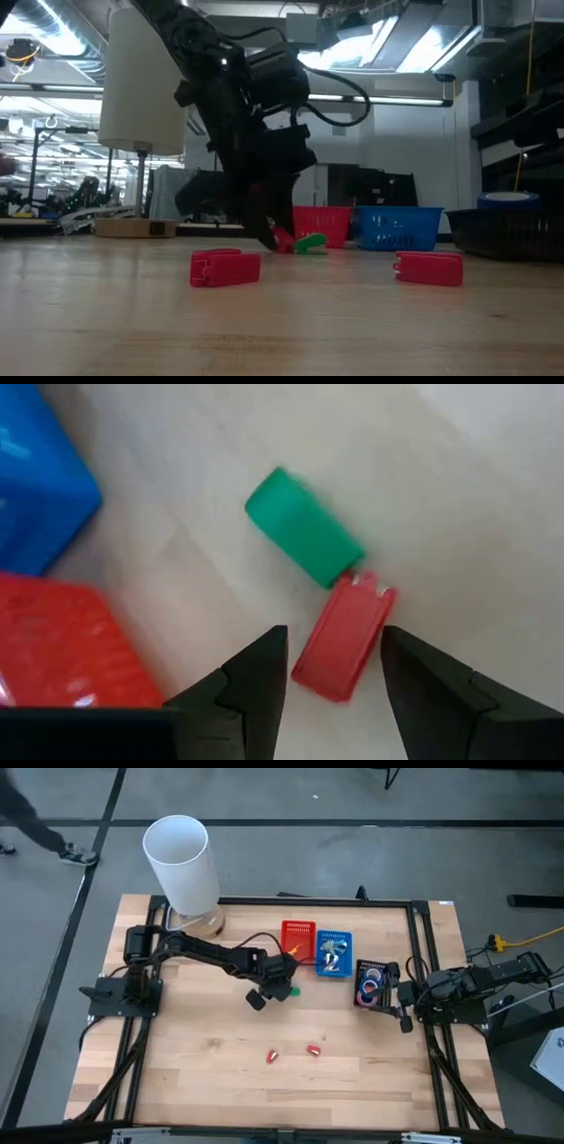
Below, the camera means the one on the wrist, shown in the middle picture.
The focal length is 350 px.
(1) What is the longest dimension of the small red stapler located at column 343, row 637?
Solution: around 1.5 inches
(2) how wide would u say the small red stapler located at column 343, row 637 is
Solution: roughly 0.7 inches
(3) If I'm looking through this camera, how far away is the small red stapler located at column 343, row 637?
Solution: I'd estimate 4.0 inches.
(4) Depth estimate for the red basket located at column 42, row 641, please.
Solution: Approximately 4.5 inches.
